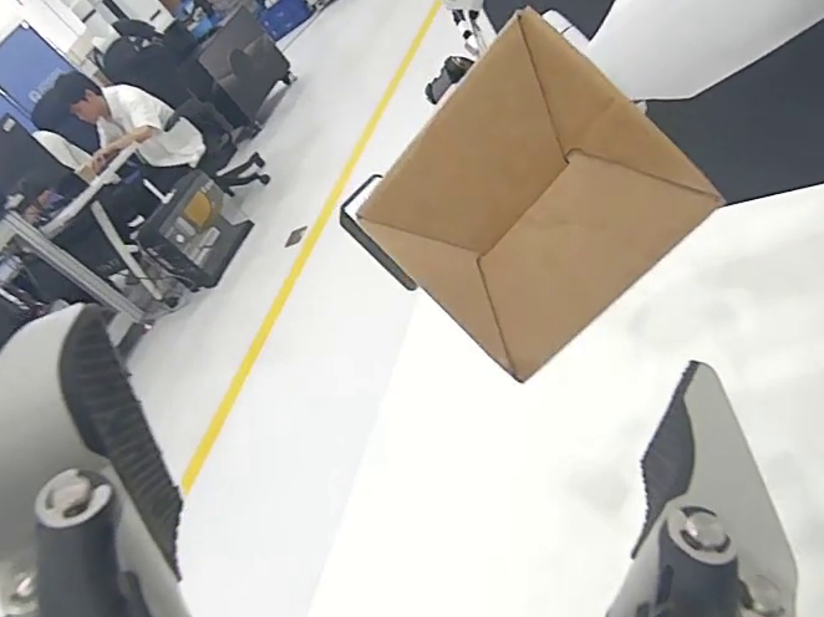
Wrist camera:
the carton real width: 0.08 meters
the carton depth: 0.19 meters
